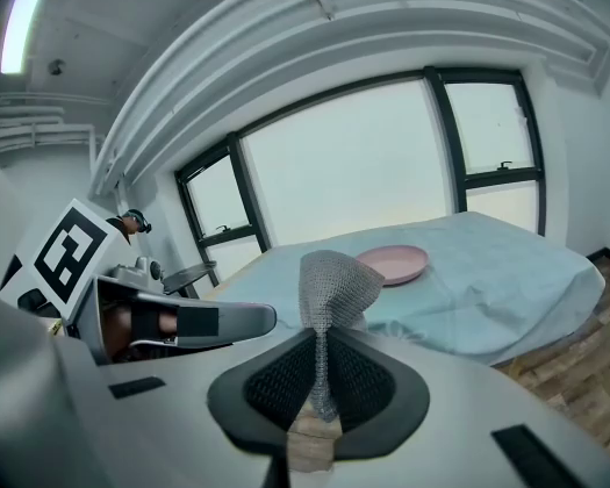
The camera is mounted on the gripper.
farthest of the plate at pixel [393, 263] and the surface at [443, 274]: the plate at pixel [393, 263]
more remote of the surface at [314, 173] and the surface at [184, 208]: the surface at [184, 208]
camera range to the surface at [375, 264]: 56.1 centimetres
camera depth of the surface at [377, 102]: 101.8 centimetres
